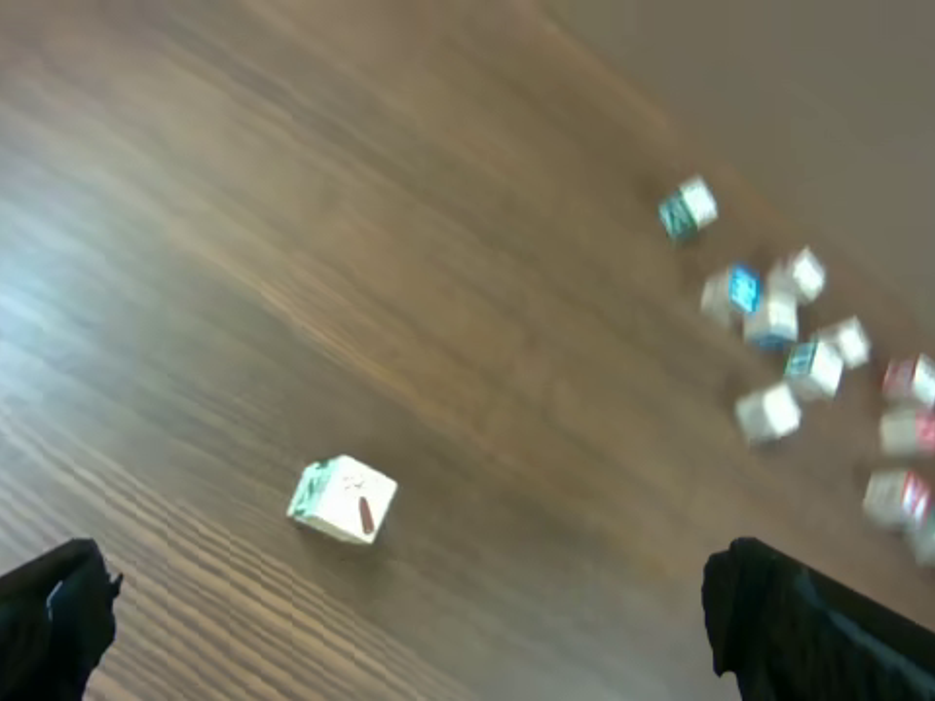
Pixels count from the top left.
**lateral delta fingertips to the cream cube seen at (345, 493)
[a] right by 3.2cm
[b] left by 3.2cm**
b

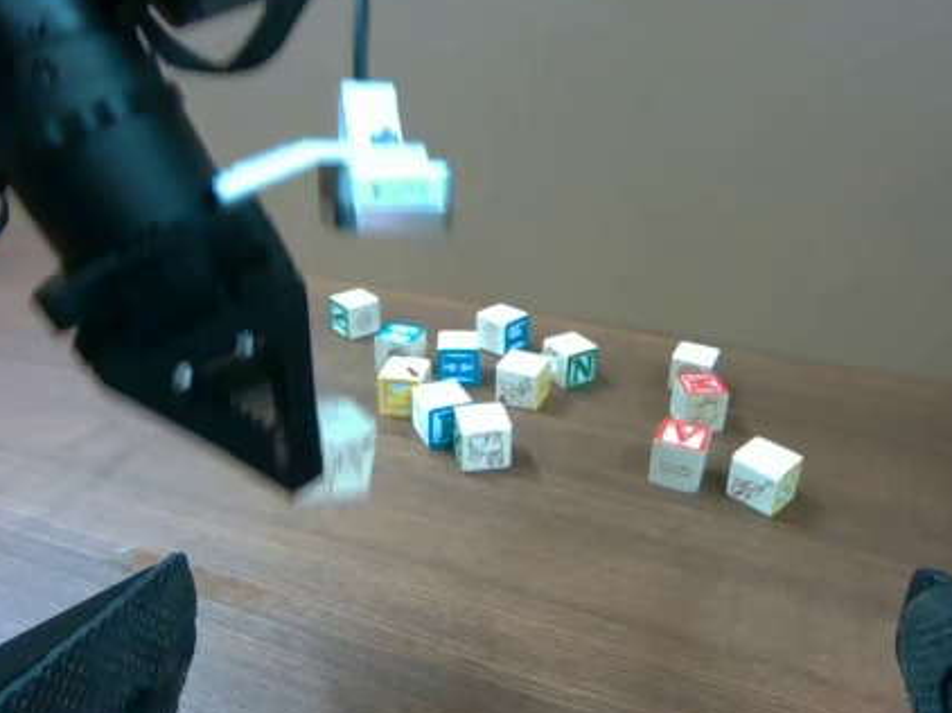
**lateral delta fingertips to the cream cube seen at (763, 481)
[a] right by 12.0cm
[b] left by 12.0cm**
a

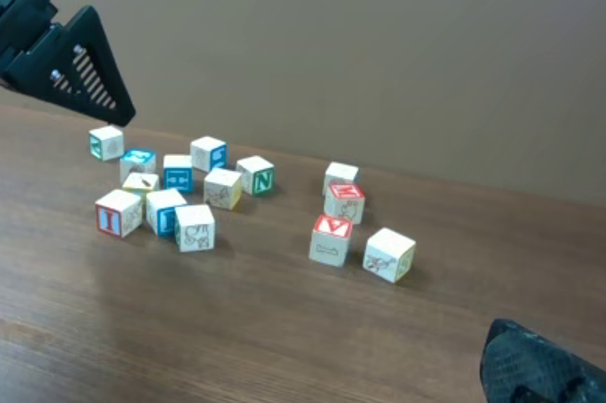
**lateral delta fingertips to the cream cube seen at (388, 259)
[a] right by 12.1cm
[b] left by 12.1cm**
a

